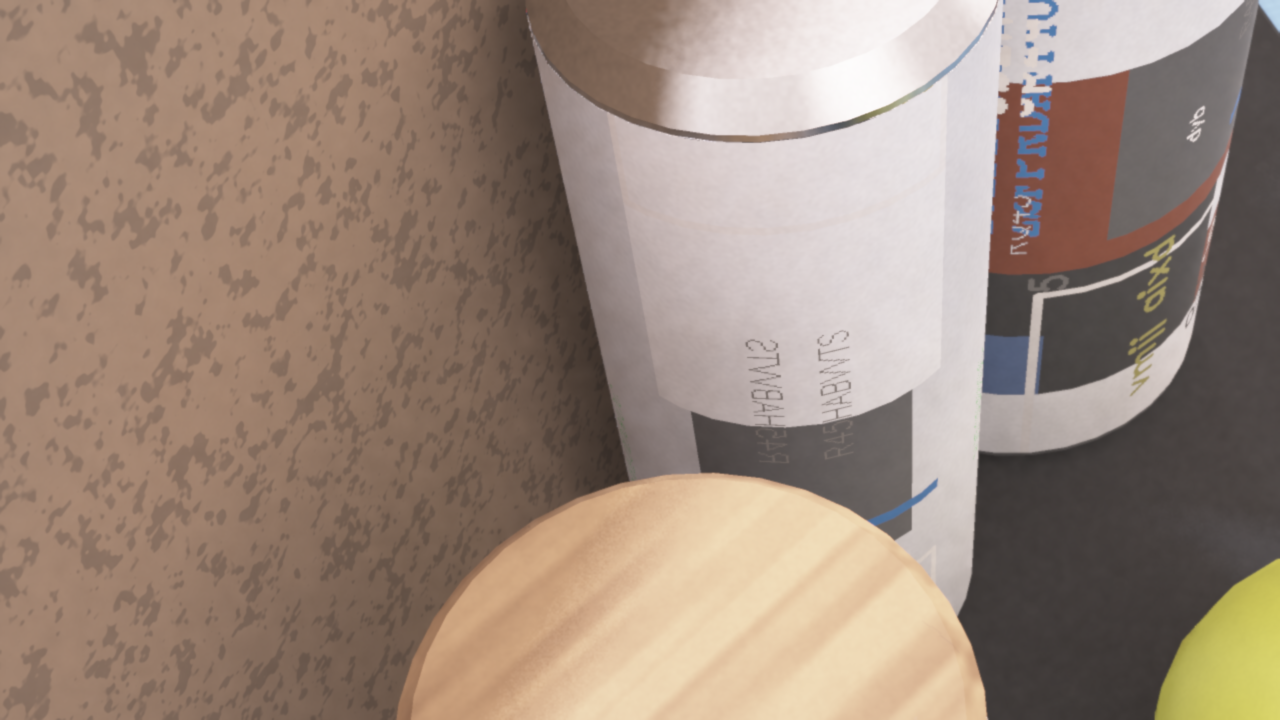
Tell me whether the spot at pixel 437,618 is closer to the camera than the spot at pixel 1241,713. True or false?

true

Under 30 cm from the camera, the can seen at 789,241? True or false?

true

Estimate the camera's range to the spot at pixel 1101,58. [centimetres]

roughly 23.2 cm

Give me the depth of the spot at pixel 871,336. [centimetres]

roughly 21.0 cm

what's the real distance the spot at pixel 1241,713 to the can seen at 789,241
[centimetres]

roughly 8.8 cm

What distance is the spot at pixel 1222,285 from the camera at in centimetres?

roughly 32.6 cm

